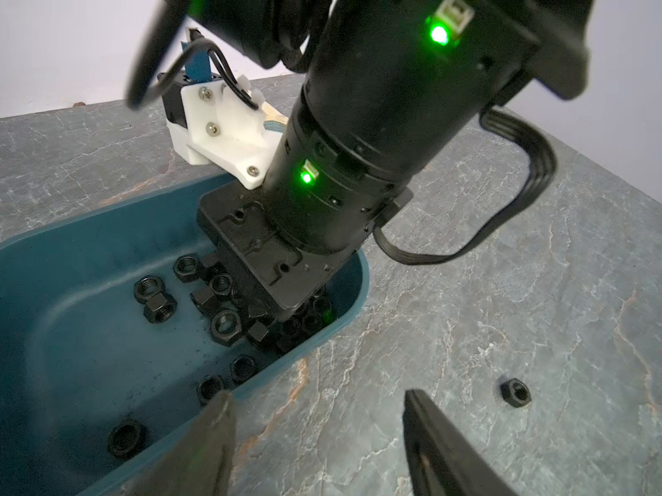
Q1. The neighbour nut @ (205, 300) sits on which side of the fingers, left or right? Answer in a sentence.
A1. With the gripper as reference, the neighbour nut @ (205, 300) sits to the left.

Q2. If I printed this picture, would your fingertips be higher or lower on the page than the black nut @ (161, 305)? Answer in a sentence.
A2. In the picture, the fingertips appear lower than the black nut @ (161, 305).

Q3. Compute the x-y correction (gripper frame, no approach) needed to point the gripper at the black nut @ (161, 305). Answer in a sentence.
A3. The sideways and vertical offset from the gripper's axis to the black nut @ (161, 305) is 0.119 m to the left and 0.048 m down.

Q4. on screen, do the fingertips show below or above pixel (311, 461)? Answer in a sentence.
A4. In the picture, the fingertips are above pixel (311, 461).

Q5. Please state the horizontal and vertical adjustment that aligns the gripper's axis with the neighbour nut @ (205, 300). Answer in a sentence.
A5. To line the gripper up with the neighbour nut @ (205, 300) in its own frame, it should move 0.086 m to the left and 0.047 m down.

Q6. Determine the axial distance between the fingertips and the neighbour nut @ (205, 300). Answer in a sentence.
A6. Along the tool axis, the neighbour nut @ (205, 300) sits beyond the tool tip by 0.116 m.

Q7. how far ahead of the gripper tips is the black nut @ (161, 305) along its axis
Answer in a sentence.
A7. Depth-wise, along the approach, the black nut @ (161, 305) lies in front of the fingers by 0.111 m.

